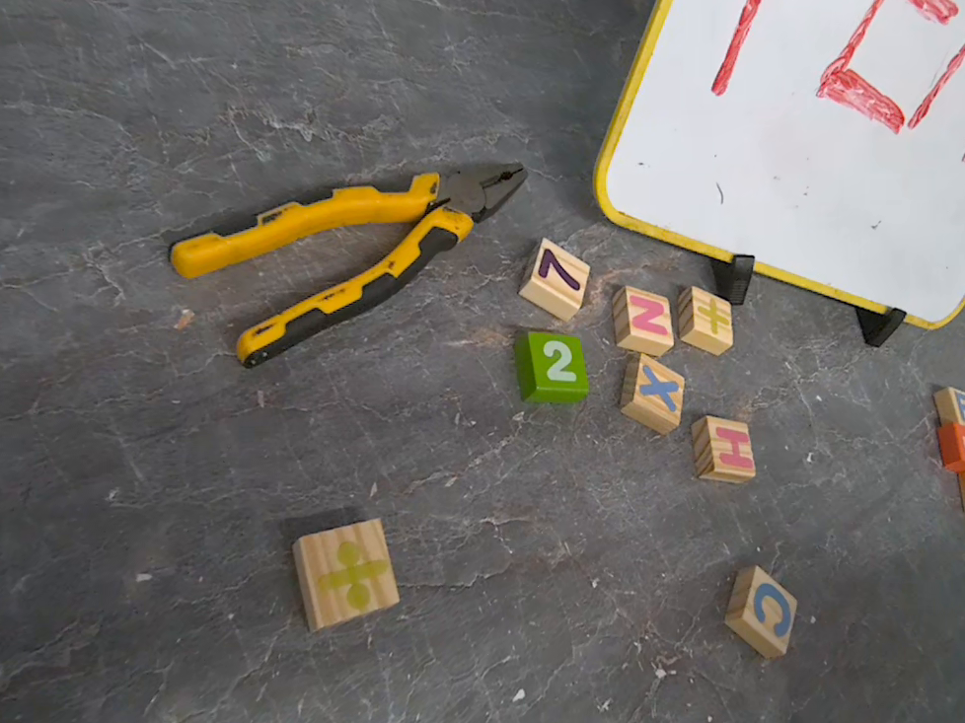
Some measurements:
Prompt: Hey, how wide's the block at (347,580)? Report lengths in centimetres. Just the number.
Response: 3.1

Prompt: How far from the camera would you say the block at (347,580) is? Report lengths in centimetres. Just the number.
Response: 23.2

